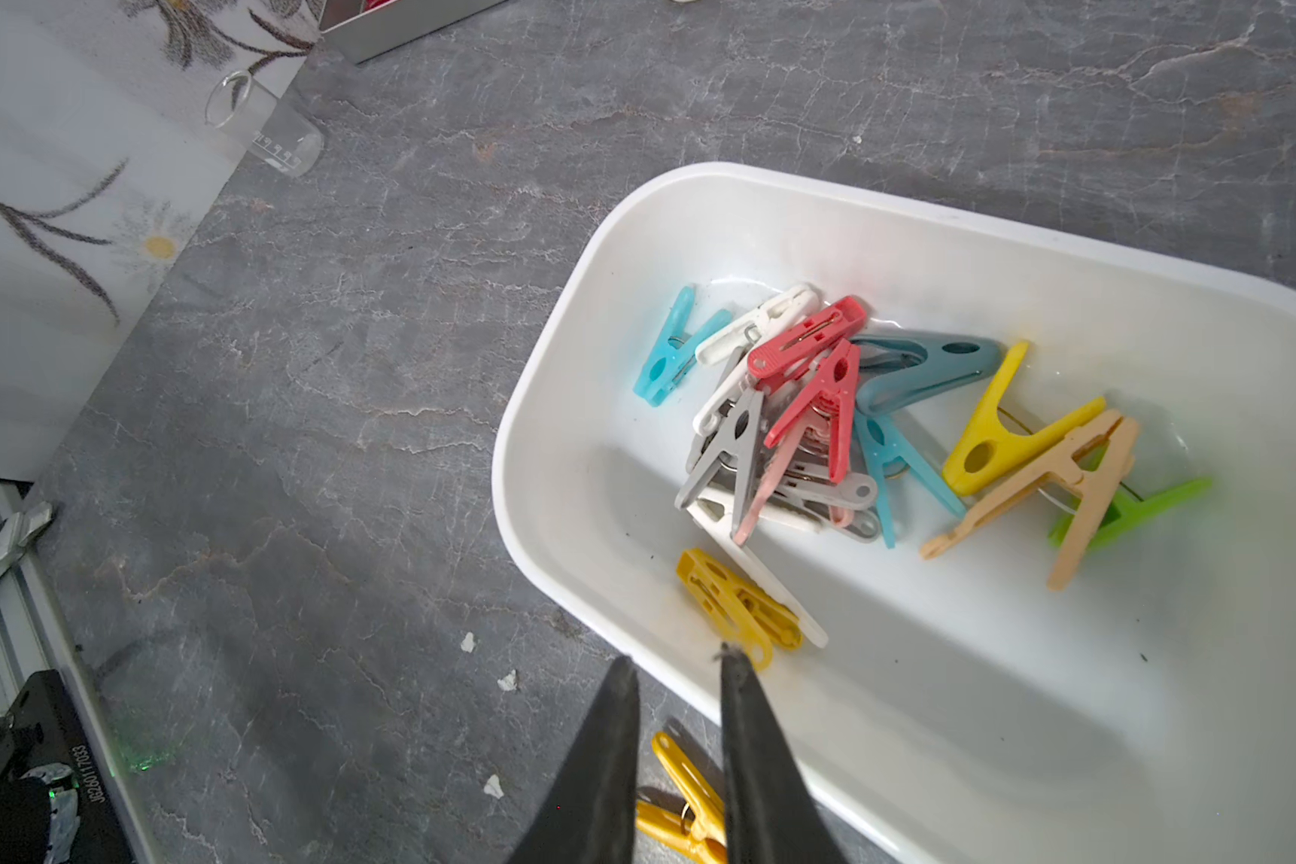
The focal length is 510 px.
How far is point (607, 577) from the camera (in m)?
0.20
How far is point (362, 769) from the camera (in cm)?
26.0
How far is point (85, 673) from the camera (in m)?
0.36
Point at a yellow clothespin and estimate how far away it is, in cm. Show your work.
Location: (737, 603)
Edge pixels: (716, 629), (754, 585)
Size in the image = sqrt((754 - 716)**2 + (629 - 585)**2) = 58 px
Physical size ~ 2.3 cm
Depth = focal length * physical size / size in the image = 510 * 2.3 / 58 = 20.2 cm
